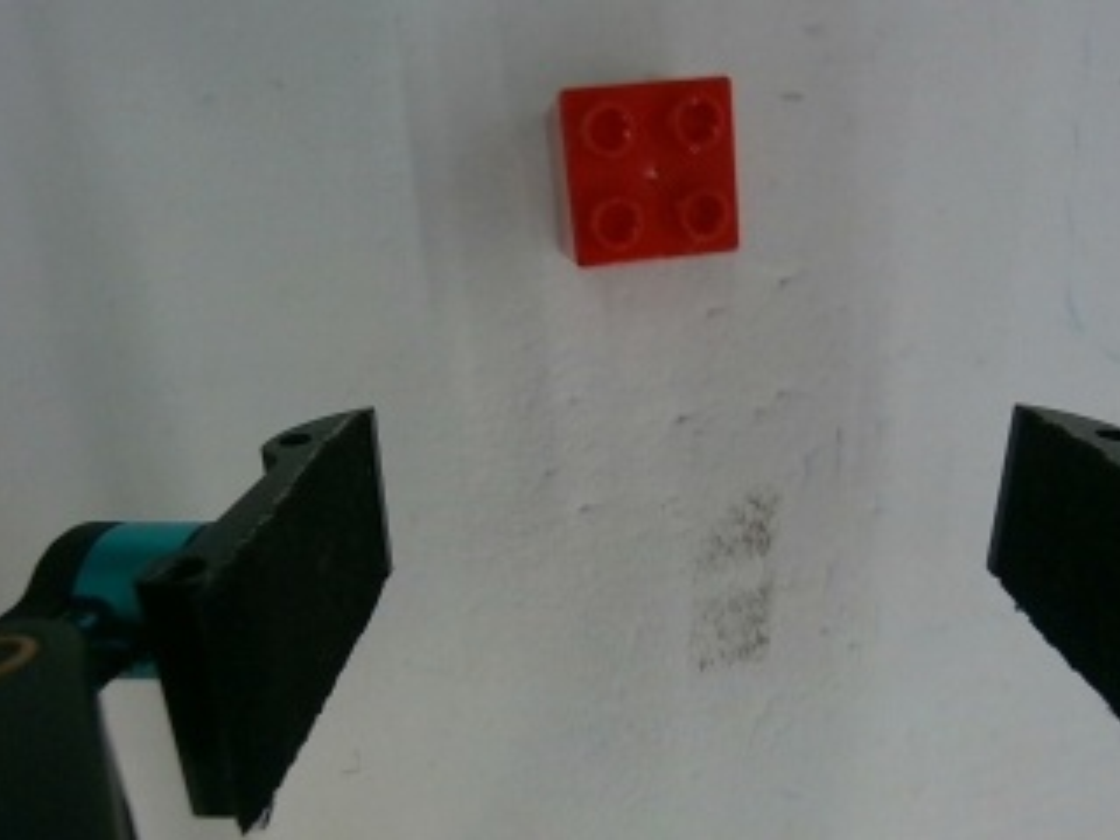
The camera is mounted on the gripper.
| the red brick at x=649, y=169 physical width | 1.2 in |
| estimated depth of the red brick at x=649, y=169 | 5.4 in |
